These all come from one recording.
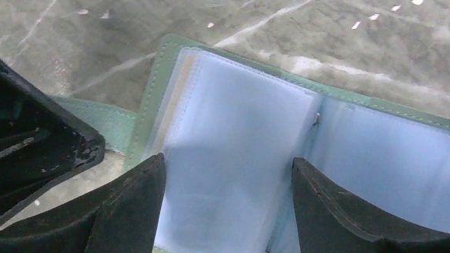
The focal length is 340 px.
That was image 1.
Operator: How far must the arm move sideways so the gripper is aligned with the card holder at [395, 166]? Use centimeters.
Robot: right 6.5
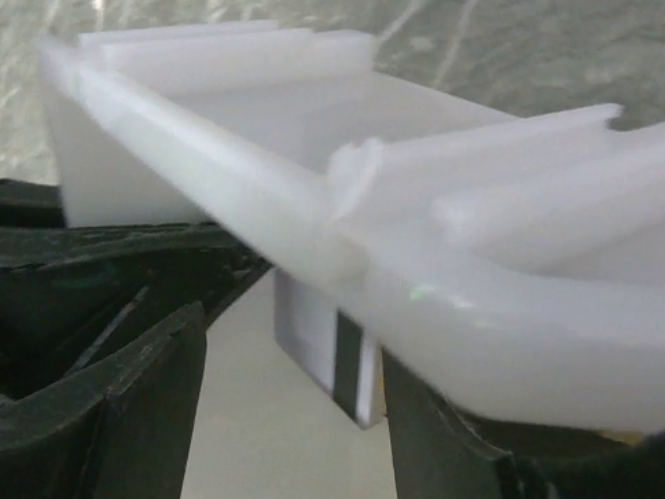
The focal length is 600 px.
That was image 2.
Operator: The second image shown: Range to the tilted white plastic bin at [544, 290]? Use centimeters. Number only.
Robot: 6.8
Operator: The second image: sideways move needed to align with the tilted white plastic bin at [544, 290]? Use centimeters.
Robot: right 3.2
